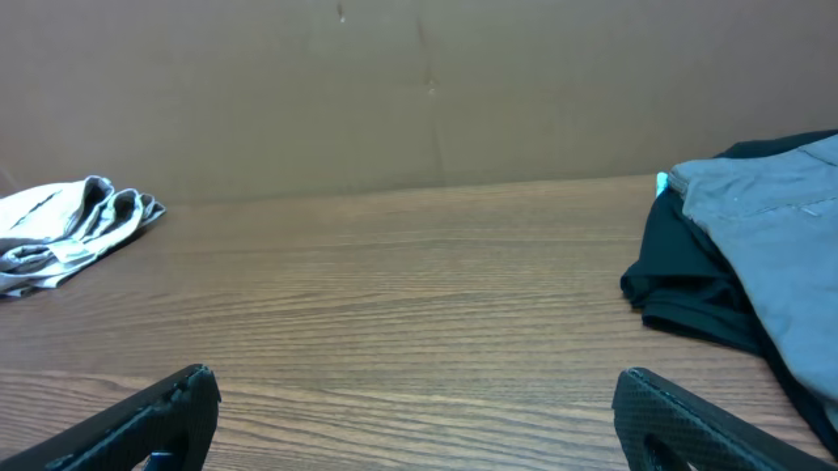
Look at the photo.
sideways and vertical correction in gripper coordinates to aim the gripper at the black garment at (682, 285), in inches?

8.3 inches right, 4.2 inches down.

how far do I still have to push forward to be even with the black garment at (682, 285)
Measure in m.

Approximately 0.217 meters.

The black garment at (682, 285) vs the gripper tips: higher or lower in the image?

Higher.

